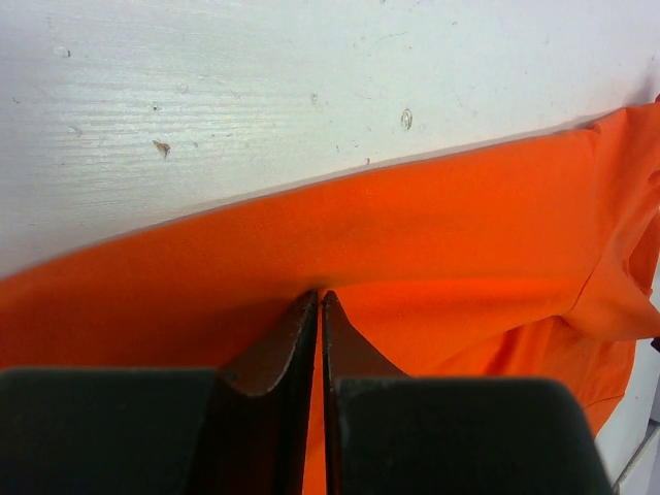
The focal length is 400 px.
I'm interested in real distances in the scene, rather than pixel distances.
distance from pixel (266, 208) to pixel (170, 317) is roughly 1.8 inches
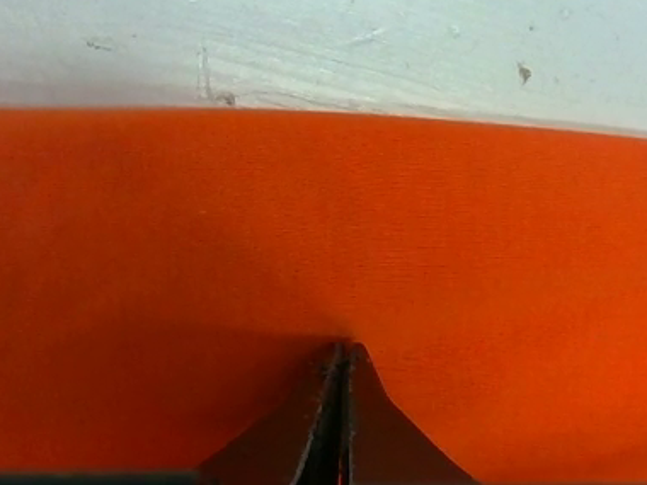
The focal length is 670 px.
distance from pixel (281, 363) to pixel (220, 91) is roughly 2.3 inches
